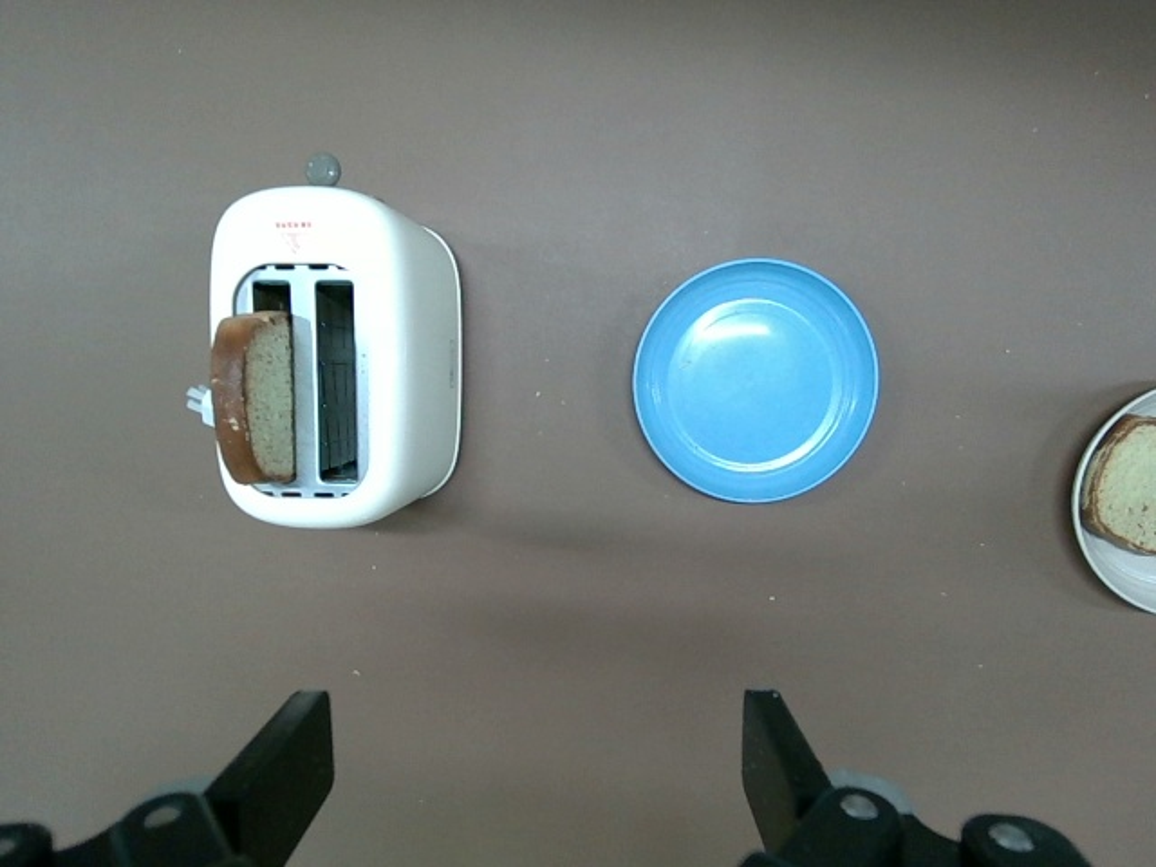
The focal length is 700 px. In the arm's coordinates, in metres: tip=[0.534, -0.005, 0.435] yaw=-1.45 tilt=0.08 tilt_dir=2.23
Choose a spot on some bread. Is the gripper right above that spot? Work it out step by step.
Bread: pixel (250, 380)
Going straight down, the gripper lands at: (606, 447)
Gap right in the picture ~ -0.195 m
Gap up in the picture ~ 0.071 m
Picture right, in the arm's axes = (cos(yaw), sin(yaw)) = (cos(-1.45), sin(-1.45)) = (0.121, -0.993)
Picture up, in the arm's axes = (-sin(yaw), cos(yaw)) = (0.993, 0.121)
Move = gap right * picture right + gap up * picture up = -0.195 * (0.121, -0.993) + 0.071 * (0.993, 0.121) = (0.047, 0.202) m
Goal = tip + move = (0.534, -0.005) + (0.047, 0.202) = (0.581, 0.197) m
Length of the move = sqrt(0.047**2 + 0.202**2) = 0.207 m
Lined up (within 0.02 m)? 0.207 >= 0.02, so no
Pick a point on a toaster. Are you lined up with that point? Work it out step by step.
Toaster: pixel (363, 279)
Going straight down, the gripper lands at: (606, 447)
Gap right in the picture ~ -0.144 m
Gap up in the picture ~ 0.131 m
Picture right, in the arm's axes = (cos(yaw), sin(yaw)) = (cos(-1.45), sin(-1.45)) = (0.121, -0.993)
Picture up, in the arm's axes = (-sin(yaw), cos(yaw)) = (0.993, 0.121)
Move = gap right * picture right + gap up * picture up = -0.144 * (0.121, -0.993) + 0.131 * (0.993, 0.121) = (0.113, 0.159) m
Goal = tip + move = (0.534, -0.005) + (0.113, 0.159) = (0.647, 0.154) m
Length of the move = sqrt(0.113**2 + 0.159**2) = 0.195 m
Lined up (within 0.02 m)? 0.195 >= 0.02, so no
